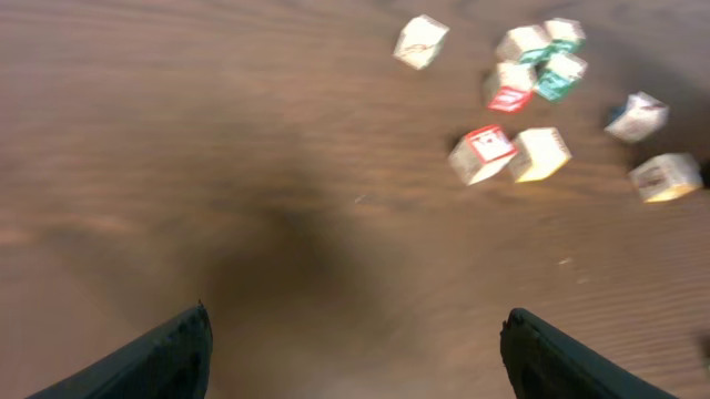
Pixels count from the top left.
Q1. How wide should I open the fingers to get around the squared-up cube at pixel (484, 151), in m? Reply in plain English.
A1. That'd be about 0.044 m.

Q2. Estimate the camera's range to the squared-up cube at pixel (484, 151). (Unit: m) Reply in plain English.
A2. The squared-up cube at pixel (484, 151) sits about 0.269 m away.

